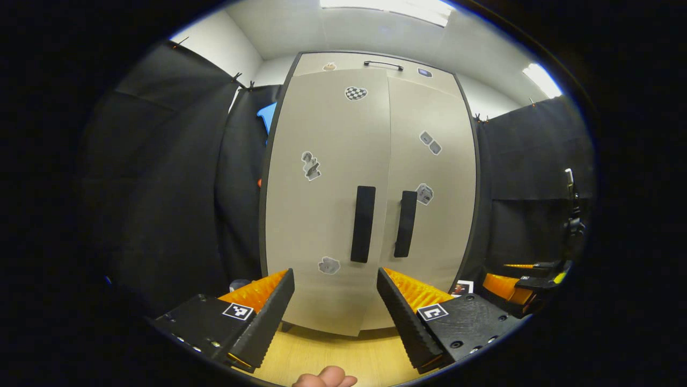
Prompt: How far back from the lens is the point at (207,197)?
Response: Approx. 71 centimetres

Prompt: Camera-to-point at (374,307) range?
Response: Approx. 32 centimetres

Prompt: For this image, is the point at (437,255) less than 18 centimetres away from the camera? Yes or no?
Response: No

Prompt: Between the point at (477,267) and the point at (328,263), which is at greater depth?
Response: The point at (477,267)

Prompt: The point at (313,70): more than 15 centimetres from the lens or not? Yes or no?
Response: Yes

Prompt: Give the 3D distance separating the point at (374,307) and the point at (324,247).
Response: Approx. 21 centimetres

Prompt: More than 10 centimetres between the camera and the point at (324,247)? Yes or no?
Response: Yes

